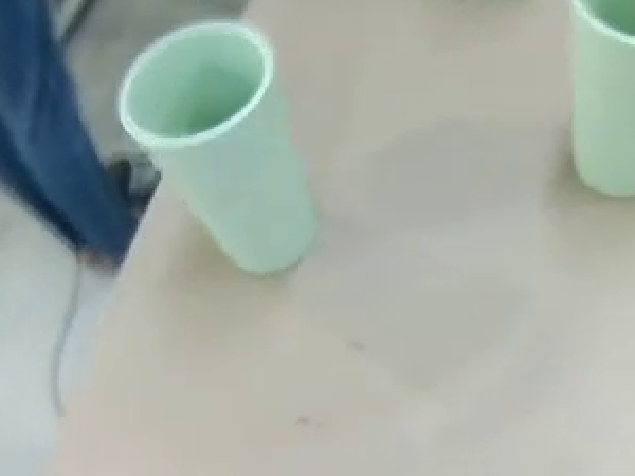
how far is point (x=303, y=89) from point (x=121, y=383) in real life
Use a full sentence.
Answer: Taking depth into account, point (x=121, y=383) and point (x=303, y=89) are 27.5 centimetres apart.
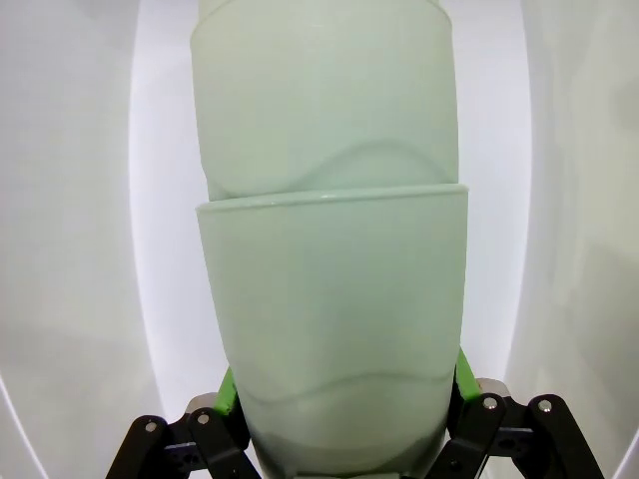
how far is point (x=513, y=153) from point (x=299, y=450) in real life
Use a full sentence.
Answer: Taking depth into account, point (x=299, y=450) and point (x=513, y=153) are 31.5 centimetres apart.
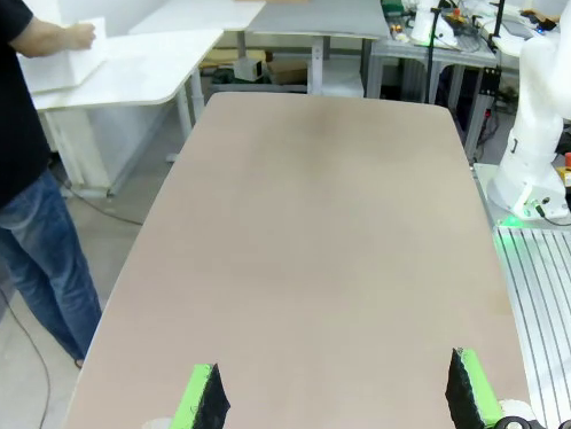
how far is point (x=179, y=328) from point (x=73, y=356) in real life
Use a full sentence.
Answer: Taking depth into account, point (x=73, y=356) and point (x=179, y=328) are 113.8 centimetres apart.
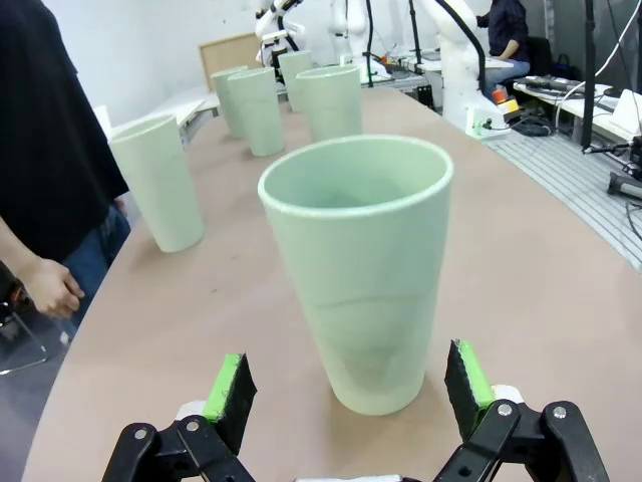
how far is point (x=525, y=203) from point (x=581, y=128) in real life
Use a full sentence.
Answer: Taking depth into account, point (x=581, y=128) and point (x=525, y=203) are 80.4 centimetres apart.
